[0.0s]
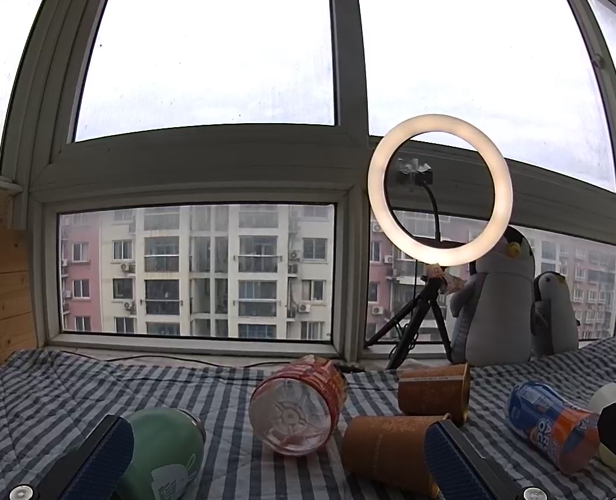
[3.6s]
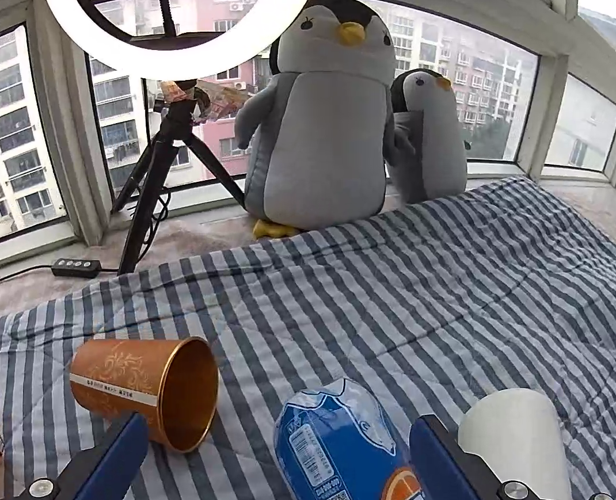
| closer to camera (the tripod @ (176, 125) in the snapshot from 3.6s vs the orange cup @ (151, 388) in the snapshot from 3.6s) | the orange cup |
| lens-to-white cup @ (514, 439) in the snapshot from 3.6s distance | 14.5 centimetres |
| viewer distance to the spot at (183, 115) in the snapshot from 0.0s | 66.4 centimetres |
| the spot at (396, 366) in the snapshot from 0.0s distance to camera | 54.5 centimetres |
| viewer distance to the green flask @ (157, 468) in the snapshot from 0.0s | 17.7 centimetres |
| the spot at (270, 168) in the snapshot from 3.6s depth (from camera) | 39.8 centimetres |
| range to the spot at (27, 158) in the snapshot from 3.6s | 34.3 centimetres |
